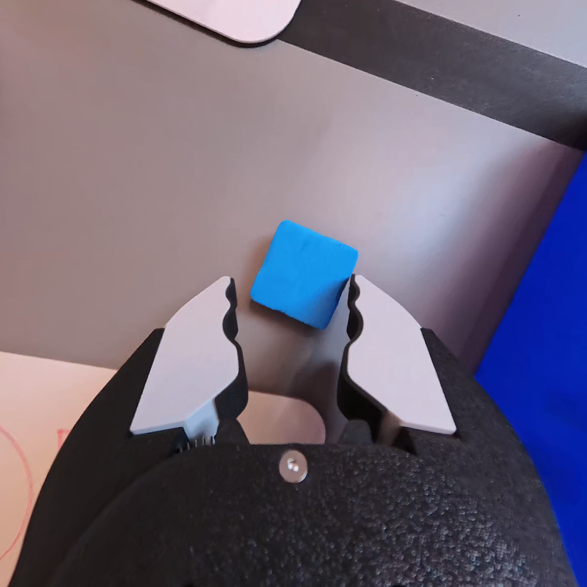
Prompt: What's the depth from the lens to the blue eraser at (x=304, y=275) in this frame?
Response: 0.140 m

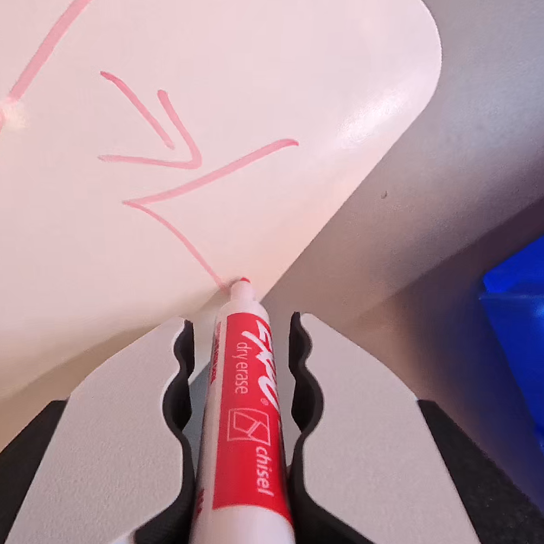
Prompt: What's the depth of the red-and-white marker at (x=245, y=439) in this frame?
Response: 0.077 m

